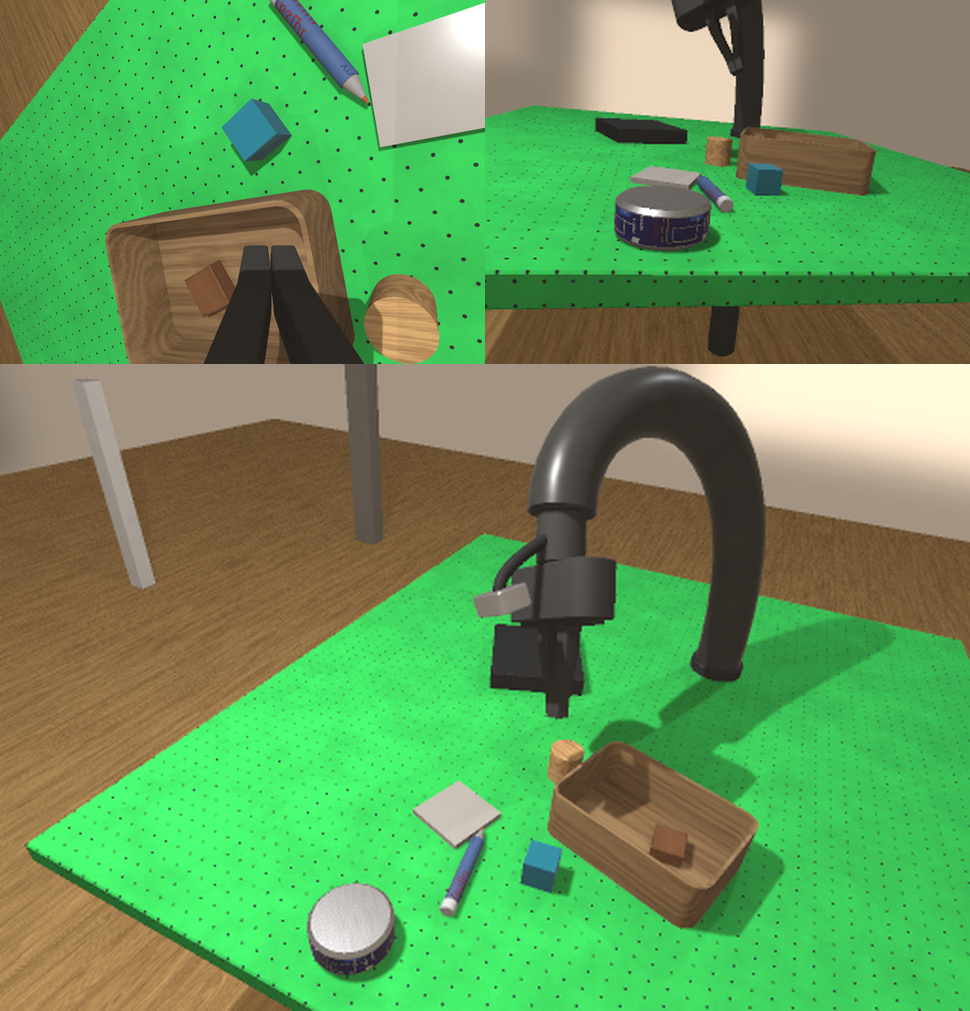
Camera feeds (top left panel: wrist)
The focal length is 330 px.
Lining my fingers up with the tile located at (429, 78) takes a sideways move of 4.6 inches to the right.
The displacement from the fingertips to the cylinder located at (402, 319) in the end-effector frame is 3.7 inches to the right, 3.3 inches down and 2.3 inches forward.
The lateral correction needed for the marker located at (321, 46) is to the right.
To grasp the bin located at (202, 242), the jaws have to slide left.
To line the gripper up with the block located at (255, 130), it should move 0.1 inches to the left and 0.9 inches up.
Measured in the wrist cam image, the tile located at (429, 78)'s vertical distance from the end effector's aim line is 2.5 inches up.
